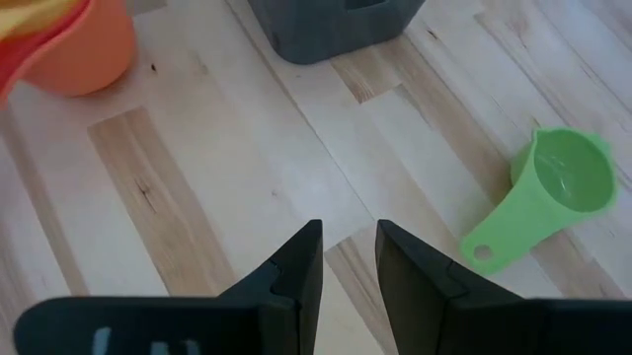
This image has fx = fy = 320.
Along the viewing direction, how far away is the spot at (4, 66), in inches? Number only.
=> 6.1
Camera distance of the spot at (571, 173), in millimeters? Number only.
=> 241
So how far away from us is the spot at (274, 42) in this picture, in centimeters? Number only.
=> 24.2
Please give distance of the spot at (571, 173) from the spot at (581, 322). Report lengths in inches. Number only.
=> 10.4
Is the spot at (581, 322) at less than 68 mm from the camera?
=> Yep.
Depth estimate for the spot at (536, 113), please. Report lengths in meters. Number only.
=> 0.277
